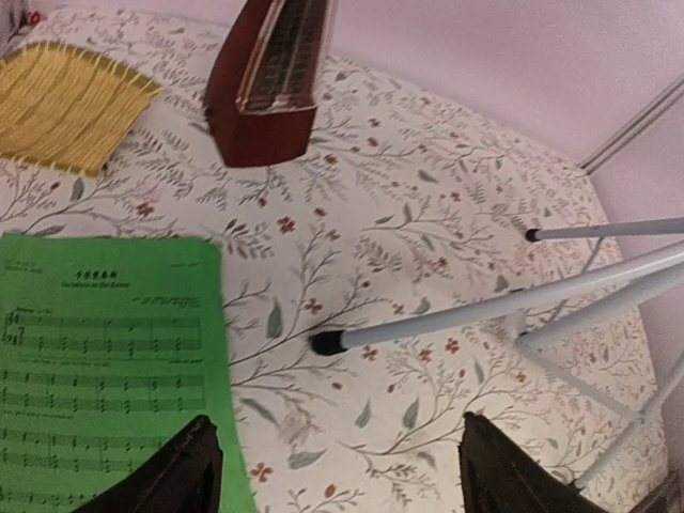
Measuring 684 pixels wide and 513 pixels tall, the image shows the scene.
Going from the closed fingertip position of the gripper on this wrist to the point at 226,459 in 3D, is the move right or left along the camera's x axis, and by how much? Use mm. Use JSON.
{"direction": "left", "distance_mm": 79}

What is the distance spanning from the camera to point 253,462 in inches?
8.88

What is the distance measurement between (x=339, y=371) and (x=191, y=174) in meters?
0.219

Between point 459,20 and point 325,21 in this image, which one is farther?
point 459,20

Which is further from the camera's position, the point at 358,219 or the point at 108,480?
the point at 358,219

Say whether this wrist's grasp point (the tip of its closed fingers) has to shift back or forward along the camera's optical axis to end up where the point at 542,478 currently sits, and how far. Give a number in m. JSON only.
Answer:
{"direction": "back", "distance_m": 0.035}

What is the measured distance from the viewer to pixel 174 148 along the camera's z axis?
320 mm

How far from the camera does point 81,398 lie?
0.194 meters

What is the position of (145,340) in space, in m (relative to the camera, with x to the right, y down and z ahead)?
(-0.139, 0.064, 0.232)

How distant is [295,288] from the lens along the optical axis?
0.998 feet

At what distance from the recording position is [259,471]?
223mm

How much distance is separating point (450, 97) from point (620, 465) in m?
0.664

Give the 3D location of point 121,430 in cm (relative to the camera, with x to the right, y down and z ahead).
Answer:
(-14.8, 12.1, 19.7)

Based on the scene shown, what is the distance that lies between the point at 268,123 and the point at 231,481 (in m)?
0.290

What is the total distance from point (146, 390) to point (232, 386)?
0.063 meters

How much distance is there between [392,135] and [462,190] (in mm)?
118

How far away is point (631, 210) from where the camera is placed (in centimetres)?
64.2

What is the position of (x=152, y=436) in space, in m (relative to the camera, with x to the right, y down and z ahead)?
(-0.127, 0.126, 0.204)

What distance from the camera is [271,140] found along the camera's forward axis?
1.072 ft

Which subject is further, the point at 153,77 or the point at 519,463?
the point at 153,77

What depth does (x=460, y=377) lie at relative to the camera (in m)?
0.326

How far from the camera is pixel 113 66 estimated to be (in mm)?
296

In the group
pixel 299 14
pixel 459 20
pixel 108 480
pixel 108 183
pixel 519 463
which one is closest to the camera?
pixel 519 463

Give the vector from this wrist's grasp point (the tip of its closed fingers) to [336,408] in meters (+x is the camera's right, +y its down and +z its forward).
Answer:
(-0.003, 0.071, 0.175)

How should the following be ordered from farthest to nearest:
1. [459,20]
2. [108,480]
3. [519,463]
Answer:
1. [459,20]
2. [108,480]
3. [519,463]

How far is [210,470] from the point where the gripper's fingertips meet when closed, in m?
0.039

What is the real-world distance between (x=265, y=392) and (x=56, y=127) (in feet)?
1.024
